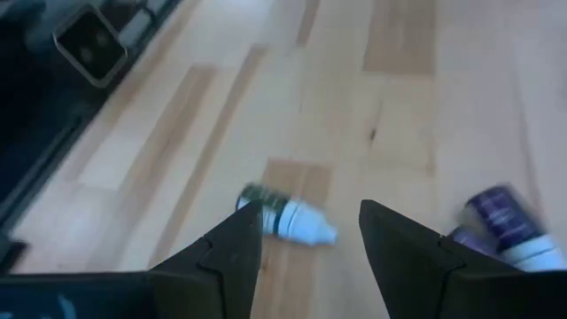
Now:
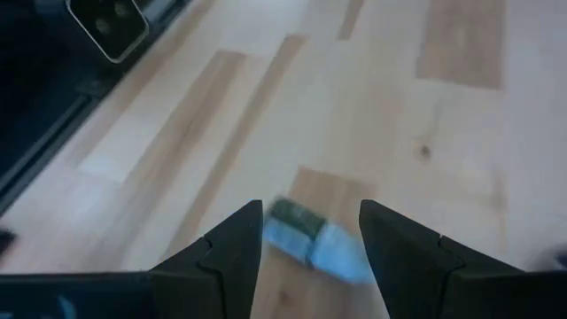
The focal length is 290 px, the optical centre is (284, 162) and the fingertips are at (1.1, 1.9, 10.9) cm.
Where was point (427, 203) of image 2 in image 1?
[374, 178]
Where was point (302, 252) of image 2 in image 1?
[271, 227]
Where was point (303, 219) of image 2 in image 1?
[271, 199]
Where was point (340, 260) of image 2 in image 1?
[304, 228]
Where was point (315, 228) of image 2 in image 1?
[282, 205]
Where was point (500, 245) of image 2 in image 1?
[432, 205]
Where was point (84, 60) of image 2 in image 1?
[73, 87]
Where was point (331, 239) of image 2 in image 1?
[296, 212]
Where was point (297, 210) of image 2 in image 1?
[265, 192]
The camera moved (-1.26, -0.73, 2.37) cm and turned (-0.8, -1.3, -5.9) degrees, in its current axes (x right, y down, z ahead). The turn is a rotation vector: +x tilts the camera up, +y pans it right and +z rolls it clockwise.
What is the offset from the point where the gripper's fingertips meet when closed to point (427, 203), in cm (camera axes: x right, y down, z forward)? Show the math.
In image 1: (374, 178)
Lens distortion: small
With the camera's turn undone = (374, 178) rotated by (0.8, 1.3, 5.9) degrees = (379, 184)
Disparity in x = 379 − 427 = -48 px
Pixels from centre = 379 − 284 = 95 px
Depth = (focal length × move right − pixels from centre × move ahead) ÷ disparity = (290 × (-1.26) − 95 × 2.37) ÷ (-48) = (-365.4 − 225.15) ÷ (-48) = -590.55 ÷ (-48) = 12.3 cm
Right of the camera = (x − centre x) × depth ÷ focal length = (427 − 284) × 12.3 ÷ 290 = 6.1 cm
Down from the camera = (y − centre y) × depth ÷ focal length = (203 − 162) × 12.3 ÷ 290 = 1.7 cm
Offset = (right, down, depth) − fingertips = (6.1, 1.7, 12.3) − (1.1, 1.9, 10.9) = (5.0, -0.2, 1.4) cm
Between the fingers? no
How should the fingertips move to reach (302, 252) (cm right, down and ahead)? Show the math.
In image 1: (271, 227)
Lens distortion: small
With the camera's turn undone = (271, 227) rotated by (0.8, 1.3, 5.9) degrees = (271, 221)
Disparity in x = 271 − 302 = -31 px
Pixels from centre = 271 − 284 = -13 px
Depth = (focal length × move right − pixels from centre × move ahead) ÷ disparity = (290 × (-1.26) − (-13) × 2.37) ÷ (-31) = (-365.4 − (-30.81)) ÷ (-31) = -334.59 ÷ (-31) = 10.8 cm
Right of the camera = (x − centre x) × depth ÷ focal length = (302 − 284) × 10.8 ÷ 290 = 0.7 cm
Down from the camera = (y − centre y) × depth ÷ focal length = (252 − 162) × 10.8 ÷ 290 = 3.4 cm
Offset = (right, down, depth) − fingertips = (0.7, 3.4, 10.8) − (1.1, 1.9, 10.9) = (-0.4, 1.5, -0.1) cm
Between the fingers? maybe
